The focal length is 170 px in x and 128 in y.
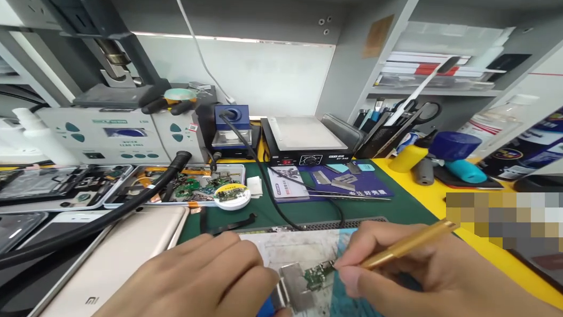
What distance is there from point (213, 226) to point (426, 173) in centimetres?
37.1

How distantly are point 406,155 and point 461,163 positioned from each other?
4.08 inches

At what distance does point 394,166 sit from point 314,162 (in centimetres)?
16.9

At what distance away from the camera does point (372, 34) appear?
0.286 metres

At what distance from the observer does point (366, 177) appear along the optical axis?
0.326 meters

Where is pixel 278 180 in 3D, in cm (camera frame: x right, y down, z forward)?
(-0.6, 4.9, 28.9)

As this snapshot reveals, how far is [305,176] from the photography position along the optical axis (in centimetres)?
30.9

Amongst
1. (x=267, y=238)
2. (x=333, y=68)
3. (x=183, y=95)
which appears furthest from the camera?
(x=333, y=68)

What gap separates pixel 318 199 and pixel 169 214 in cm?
20.5

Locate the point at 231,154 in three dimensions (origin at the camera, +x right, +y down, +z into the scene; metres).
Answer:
(-0.099, -0.009, 0.330)

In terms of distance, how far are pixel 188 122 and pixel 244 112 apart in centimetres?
13.1

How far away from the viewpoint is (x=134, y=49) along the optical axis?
0.210 metres

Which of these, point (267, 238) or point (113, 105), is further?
point (113, 105)

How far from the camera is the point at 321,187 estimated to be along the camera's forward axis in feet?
0.959

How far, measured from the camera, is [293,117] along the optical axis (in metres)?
0.433

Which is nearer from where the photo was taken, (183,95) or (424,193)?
(183,95)

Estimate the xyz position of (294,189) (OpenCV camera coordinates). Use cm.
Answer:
(2.0, 6.5, 27.6)

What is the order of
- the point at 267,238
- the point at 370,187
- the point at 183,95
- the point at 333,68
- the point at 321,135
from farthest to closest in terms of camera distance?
1. the point at 333,68
2. the point at 321,135
3. the point at 370,187
4. the point at 183,95
5. the point at 267,238

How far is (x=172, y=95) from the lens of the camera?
0.239m

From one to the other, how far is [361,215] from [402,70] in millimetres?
320

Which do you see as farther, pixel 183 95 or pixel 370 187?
pixel 370 187

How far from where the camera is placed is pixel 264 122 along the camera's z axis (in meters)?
0.422

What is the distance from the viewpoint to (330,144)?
324mm
